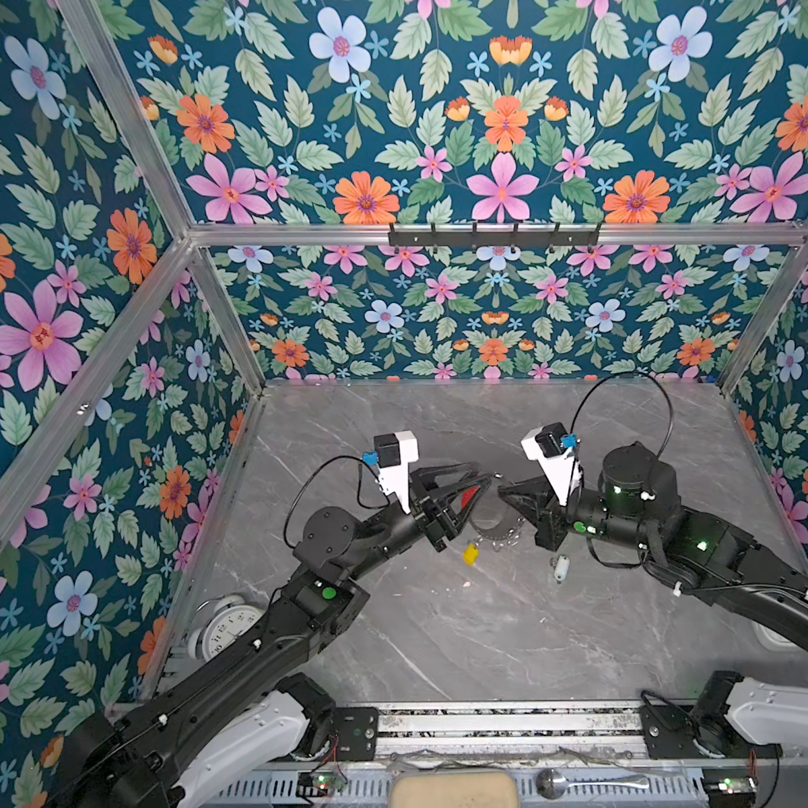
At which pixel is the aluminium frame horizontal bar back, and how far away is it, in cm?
(200, 237), 94.5 cm
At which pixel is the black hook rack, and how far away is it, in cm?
(433, 238), 93.6 cm
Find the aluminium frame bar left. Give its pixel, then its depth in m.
(27, 483), 0.594 m
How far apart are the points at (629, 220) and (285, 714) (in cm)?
98.6
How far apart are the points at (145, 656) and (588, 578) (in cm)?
79.7
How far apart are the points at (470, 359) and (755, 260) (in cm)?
64.5
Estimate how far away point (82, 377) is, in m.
0.70
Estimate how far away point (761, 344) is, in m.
1.14
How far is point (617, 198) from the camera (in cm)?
91.4
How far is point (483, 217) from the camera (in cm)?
94.5
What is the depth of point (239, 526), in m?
0.98
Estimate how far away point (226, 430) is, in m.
1.15
